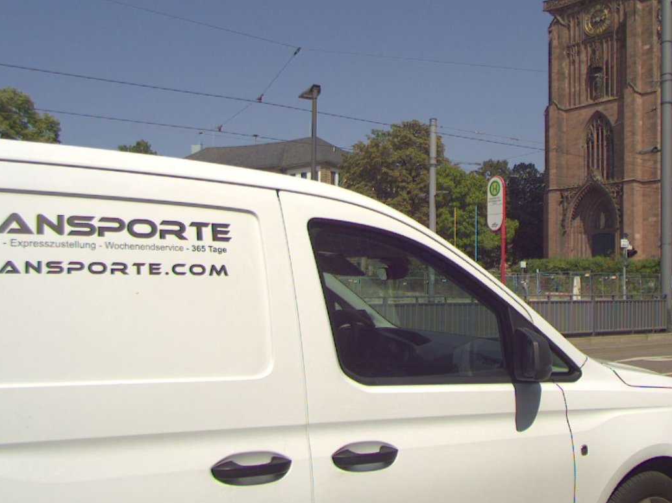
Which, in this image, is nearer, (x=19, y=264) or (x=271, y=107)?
(x=19, y=264)

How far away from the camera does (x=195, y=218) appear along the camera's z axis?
5.91 ft

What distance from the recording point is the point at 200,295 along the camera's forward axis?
1763 millimetres

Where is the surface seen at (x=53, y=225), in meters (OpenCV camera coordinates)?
(-0.74, -0.06, 1.71)

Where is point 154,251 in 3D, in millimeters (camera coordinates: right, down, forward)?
(-490, 2, 1753)

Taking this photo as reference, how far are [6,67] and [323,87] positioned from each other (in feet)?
2.88

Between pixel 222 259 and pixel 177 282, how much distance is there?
0.50ft

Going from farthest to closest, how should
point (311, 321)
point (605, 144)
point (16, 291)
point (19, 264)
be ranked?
point (605, 144) → point (311, 321) → point (19, 264) → point (16, 291)

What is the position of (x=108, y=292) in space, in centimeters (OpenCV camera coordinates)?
(-58, 10, 165)

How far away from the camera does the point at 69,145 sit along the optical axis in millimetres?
1942

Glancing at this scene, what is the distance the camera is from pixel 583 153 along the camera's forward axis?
71998 millimetres

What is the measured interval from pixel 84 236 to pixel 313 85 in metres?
0.88

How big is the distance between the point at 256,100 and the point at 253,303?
0.59 meters

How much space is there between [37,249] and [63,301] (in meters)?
0.16

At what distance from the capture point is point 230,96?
1.95 meters

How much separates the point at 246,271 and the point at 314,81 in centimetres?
67

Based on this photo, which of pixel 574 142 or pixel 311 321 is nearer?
pixel 311 321

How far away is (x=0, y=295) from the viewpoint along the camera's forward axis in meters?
1.55

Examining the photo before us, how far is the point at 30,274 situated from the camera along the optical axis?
5.54 feet

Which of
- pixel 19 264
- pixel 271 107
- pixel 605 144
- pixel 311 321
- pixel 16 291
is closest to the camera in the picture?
pixel 16 291

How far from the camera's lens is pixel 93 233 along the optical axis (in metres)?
1.72

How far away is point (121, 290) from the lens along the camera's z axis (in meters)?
1.68

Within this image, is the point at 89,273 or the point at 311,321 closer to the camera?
the point at 89,273
